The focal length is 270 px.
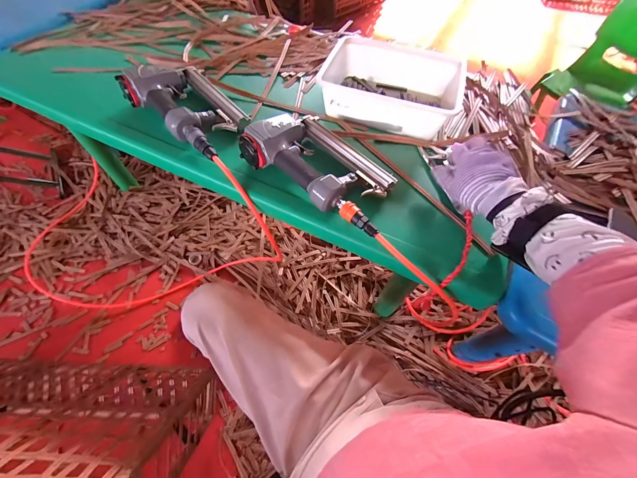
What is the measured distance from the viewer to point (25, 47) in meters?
0.673

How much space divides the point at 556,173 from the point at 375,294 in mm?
556

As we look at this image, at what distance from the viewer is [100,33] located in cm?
71.7

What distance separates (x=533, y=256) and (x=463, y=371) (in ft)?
1.849

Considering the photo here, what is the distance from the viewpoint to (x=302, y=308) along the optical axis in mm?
820

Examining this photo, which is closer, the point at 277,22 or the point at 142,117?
the point at 142,117

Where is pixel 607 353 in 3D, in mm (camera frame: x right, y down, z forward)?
(200, 79, 185)

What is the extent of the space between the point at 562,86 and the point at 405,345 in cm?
112.7

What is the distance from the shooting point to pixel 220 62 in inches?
25.95

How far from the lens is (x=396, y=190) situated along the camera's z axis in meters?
0.481

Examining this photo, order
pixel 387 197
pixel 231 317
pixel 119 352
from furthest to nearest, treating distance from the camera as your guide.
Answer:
pixel 119 352 → pixel 387 197 → pixel 231 317

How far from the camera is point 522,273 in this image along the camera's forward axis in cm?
38.2

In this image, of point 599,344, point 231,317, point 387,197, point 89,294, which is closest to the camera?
point 599,344

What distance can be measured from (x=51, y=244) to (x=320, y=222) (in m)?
1.076

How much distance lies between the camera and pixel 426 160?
0.515 meters

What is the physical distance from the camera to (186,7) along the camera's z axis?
796 millimetres

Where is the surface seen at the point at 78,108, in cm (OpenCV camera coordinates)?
(-50.3, -27.3, 56.2)

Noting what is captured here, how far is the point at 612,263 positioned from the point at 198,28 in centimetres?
97.8

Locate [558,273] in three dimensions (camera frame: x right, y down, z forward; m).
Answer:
(0.263, 0.038, 0.294)

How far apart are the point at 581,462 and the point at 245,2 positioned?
3.878ft

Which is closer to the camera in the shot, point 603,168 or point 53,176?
point 603,168

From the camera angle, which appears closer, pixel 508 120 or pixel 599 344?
pixel 599 344

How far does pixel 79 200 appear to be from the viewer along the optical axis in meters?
1.026
